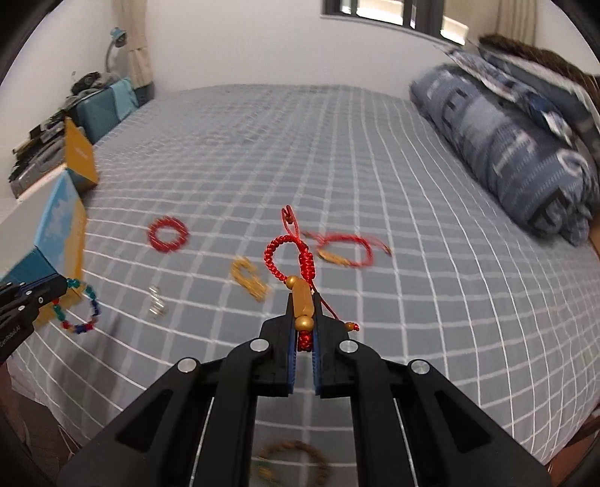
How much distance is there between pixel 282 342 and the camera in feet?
0.25

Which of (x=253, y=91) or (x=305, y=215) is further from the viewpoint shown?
(x=253, y=91)

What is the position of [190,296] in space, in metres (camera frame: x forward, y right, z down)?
(0.236, -0.132, 0.060)

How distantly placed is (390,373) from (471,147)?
27.29 inches

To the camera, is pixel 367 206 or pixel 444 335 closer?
pixel 444 335

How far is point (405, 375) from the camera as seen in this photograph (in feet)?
0.20

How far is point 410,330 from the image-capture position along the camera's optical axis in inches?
8.73

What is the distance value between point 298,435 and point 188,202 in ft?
1.22

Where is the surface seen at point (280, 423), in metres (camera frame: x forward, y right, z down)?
(0.155, -0.022, 0.156)

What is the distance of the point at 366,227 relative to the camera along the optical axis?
33.4 cm

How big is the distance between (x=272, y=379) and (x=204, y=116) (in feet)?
3.05

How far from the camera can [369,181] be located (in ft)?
1.44

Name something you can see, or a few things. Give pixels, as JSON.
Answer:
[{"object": "brown bracelet", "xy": [293, 463]}]

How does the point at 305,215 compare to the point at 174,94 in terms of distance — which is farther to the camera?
the point at 174,94

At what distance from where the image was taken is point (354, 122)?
0.70 meters

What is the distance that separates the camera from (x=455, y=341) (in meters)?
0.21

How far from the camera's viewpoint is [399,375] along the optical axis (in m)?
0.06

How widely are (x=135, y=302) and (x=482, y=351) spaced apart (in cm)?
42.5
